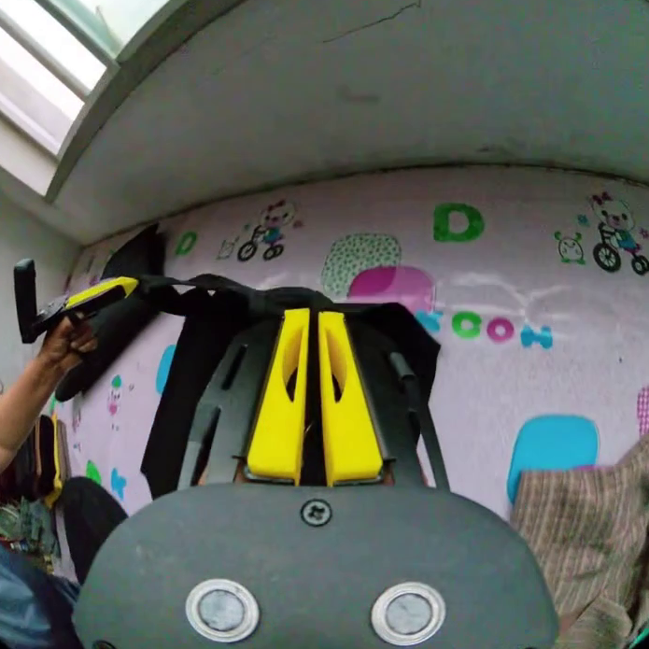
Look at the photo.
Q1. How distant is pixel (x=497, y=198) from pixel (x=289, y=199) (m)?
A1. 0.372 meters

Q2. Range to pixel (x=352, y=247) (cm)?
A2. 38.1 centimeters

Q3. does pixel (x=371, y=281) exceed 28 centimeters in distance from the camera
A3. yes

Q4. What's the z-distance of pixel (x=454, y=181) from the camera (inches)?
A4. 13.8 inches

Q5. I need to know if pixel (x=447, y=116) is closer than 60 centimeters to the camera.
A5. yes

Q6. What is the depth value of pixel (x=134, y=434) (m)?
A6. 0.434 meters

